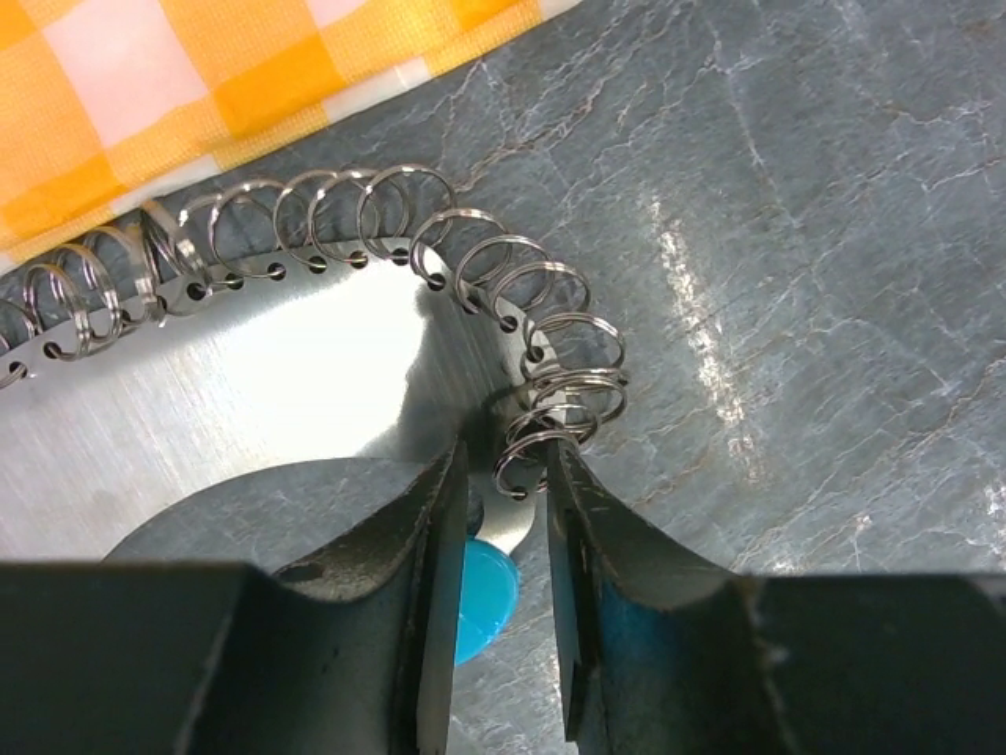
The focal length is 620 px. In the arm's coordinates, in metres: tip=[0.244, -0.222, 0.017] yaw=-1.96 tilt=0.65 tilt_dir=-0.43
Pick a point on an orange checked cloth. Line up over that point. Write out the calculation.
Orange checked cloth: pixel (134, 98)
Spot straight below the gripper: (504, 449)
Error right in the image ~ -0.075 m
Error up in the image ~ 0.080 m
Image right, in the arm's axes = (cos(yaw), sin(yaw)) = (cos(-1.96), sin(-1.96)) = (-0.379, -0.925)
Image up, in the arm's axes = (-sin(yaw), cos(yaw)) = (0.925, -0.379)
Move = error right * image right + error up * image up = -0.075 * (-0.379, -0.925) + 0.080 * (0.925, -0.379) = (0.102, 0.039) m
Goal = tip + move = (0.244, -0.222) + (0.102, 0.039) = (0.346, -0.183) m
Distance to move = sqrt(0.102**2 + 0.039**2) = 0.109 m
Lined up before moving (within 0.02 m)? 0.109 >= 0.02, so no
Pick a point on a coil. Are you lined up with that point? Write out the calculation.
Coil: pixel (162, 244)
Spot straight below the gripper: (504, 449)
Error right in the image ~ -0.077 m
Error up in the image ~ 0.051 m
Image right, in the arm's axes = (cos(yaw), sin(yaw)) = (cos(-1.96), sin(-1.96)) = (-0.379, -0.925)
Image up, in the arm's axes = (-sin(yaw), cos(yaw)) = (0.925, -0.379)
Move = error right * image right + error up * image up = -0.077 * (-0.379, -0.925) + 0.051 * (0.925, -0.379) = (0.076, 0.052) m
Goal = tip + move = (0.244, -0.222) + (0.076, 0.052) = (0.320, -0.170) m
Distance to move = sqrt(0.076**2 + 0.052**2) = 0.092 m
Lined up (within 0.02 m)? 0.092 >= 0.02, so no
